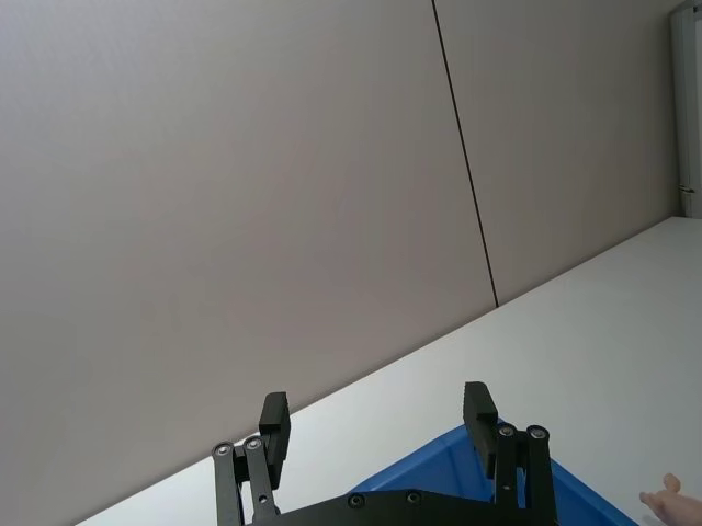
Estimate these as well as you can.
Looking at this photo, what's the depth of the spot at pixel (238, 304)? Use millimetres. Leave out the unit. Answer: 511
Camera distance of the wall at (221, 164)? Use millimetres. Leave out the unit. Answer: 477
what is distance between the spot at pixel (150, 23) and the wall at (221, 164)
Use millimetres. Leave out the unit. Answer: 152
Tell me how far it is between the spot at pixel (238, 304) and the spot at pixel (85, 470). Use millimetres. Leave out the unit. Answer: 245
